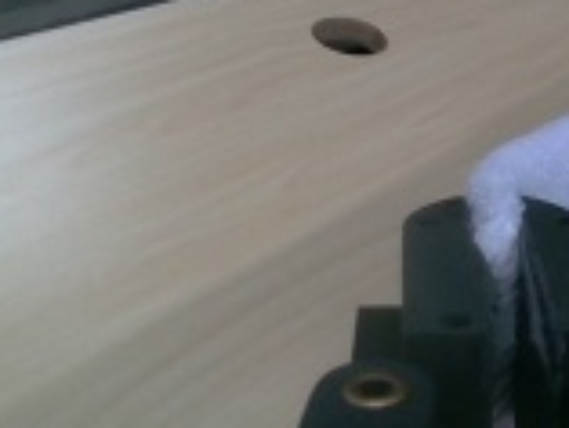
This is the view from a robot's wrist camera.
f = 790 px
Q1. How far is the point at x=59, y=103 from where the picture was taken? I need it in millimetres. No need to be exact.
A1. 419mm

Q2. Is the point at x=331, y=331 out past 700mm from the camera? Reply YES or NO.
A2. NO

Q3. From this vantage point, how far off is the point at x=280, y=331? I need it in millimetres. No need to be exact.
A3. 321mm

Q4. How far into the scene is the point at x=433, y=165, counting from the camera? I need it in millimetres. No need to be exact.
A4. 415mm

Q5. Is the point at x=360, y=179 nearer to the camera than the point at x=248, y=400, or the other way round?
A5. the point at x=248, y=400

